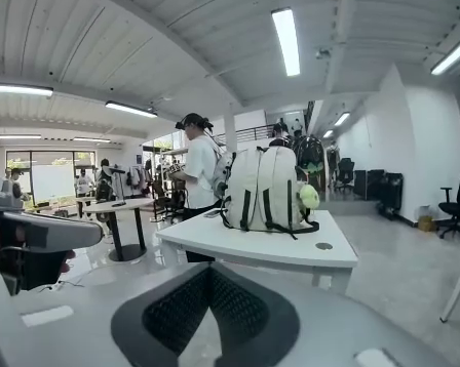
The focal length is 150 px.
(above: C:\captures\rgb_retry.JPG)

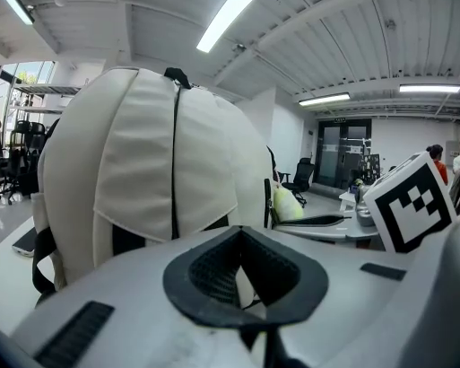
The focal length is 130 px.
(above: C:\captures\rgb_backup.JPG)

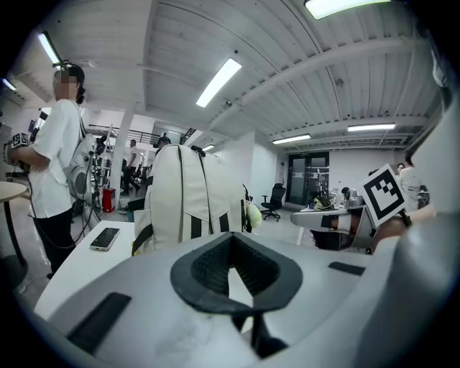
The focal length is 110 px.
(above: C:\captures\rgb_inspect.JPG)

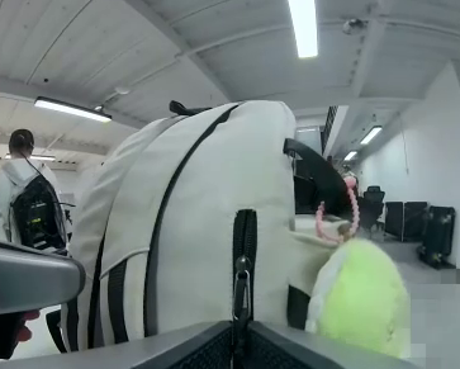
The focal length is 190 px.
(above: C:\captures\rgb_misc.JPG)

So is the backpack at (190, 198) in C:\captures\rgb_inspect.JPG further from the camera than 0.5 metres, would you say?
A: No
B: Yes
A
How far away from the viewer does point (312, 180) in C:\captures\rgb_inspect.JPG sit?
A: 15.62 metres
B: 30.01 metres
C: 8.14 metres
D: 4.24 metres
D
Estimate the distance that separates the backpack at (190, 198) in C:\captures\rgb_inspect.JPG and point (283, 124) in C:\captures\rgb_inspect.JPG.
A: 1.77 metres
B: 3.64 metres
B
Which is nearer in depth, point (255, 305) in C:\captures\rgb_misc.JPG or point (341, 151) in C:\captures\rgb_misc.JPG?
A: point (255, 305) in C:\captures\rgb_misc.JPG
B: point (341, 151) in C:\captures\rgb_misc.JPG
A
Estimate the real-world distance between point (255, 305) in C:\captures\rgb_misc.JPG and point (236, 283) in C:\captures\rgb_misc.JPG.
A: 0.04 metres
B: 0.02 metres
B
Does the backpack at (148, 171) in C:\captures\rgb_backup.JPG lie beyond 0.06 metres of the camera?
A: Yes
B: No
A
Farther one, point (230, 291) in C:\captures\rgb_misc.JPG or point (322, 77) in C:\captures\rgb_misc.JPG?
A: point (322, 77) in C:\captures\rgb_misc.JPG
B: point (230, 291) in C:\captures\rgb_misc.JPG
A
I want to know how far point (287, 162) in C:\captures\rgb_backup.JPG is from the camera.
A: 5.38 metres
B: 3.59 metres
B
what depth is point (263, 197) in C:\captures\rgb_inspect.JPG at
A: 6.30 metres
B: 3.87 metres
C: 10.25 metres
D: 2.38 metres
B
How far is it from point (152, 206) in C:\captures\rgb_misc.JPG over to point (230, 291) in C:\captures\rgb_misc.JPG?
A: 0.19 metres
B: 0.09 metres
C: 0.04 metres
B
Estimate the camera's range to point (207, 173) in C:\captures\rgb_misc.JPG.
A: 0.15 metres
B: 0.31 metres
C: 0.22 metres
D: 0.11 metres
A
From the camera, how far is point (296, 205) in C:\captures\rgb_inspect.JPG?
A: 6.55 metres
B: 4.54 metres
B
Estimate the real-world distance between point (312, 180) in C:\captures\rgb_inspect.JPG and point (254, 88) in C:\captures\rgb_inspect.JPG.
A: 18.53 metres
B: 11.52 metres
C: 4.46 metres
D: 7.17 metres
C
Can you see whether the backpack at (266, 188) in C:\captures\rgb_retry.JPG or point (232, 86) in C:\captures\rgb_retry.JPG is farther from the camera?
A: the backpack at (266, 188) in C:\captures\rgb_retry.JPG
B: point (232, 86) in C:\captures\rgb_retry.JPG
B
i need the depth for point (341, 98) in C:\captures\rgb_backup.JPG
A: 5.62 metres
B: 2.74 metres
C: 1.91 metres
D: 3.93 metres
C
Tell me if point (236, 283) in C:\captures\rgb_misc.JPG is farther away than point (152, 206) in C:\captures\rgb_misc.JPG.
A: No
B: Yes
A
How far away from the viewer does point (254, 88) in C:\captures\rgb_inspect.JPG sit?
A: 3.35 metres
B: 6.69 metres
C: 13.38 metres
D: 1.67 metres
D
